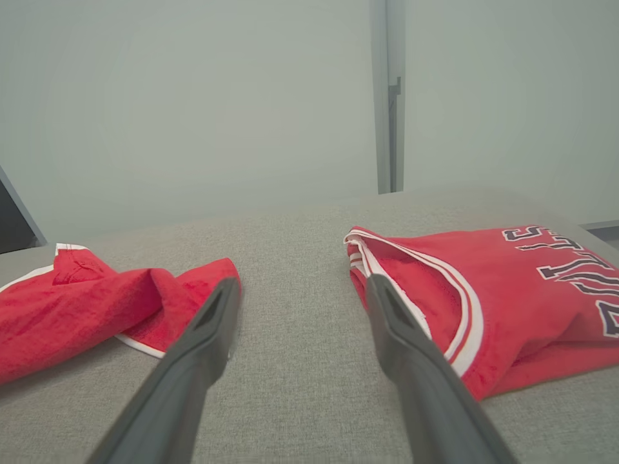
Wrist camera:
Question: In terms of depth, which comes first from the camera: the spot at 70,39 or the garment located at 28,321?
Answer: Of the spot at 70,39 and the garment located at 28,321, nearest the camera position is the garment located at 28,321.

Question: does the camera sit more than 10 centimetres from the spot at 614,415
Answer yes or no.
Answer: Yes

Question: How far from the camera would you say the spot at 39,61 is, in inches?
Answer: The camera sees the spot at 39,61 at a depth of 27.0 inches.

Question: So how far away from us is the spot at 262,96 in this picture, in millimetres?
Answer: Seen from the camera, the spot at 262,96 lies at a depth of 734 millimetres.

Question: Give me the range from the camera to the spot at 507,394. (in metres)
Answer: The camera sees the spot at 507,394 at a depth of 0.201 metres.

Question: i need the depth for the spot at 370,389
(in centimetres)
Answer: In this image, the depth of the spot at 370,389 is roughly 21.2 centimetres.

